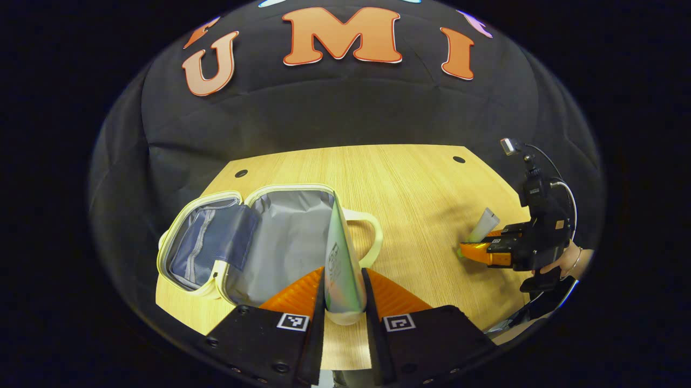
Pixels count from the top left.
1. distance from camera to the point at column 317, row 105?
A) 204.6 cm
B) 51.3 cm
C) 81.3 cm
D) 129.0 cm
B)
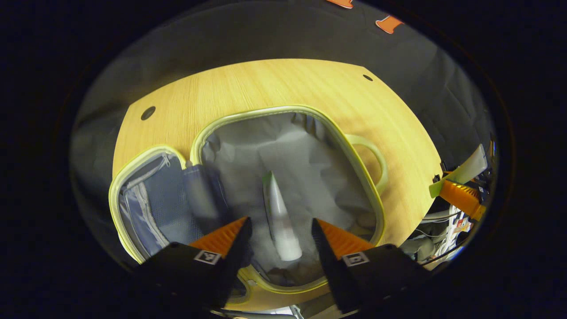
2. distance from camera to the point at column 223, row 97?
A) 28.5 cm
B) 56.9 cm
A)
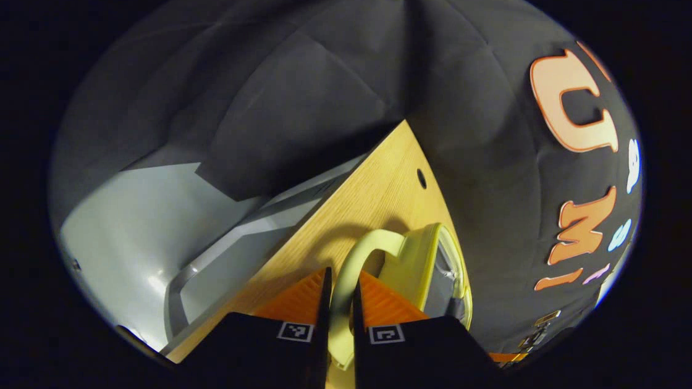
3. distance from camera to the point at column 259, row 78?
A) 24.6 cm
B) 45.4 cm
B)
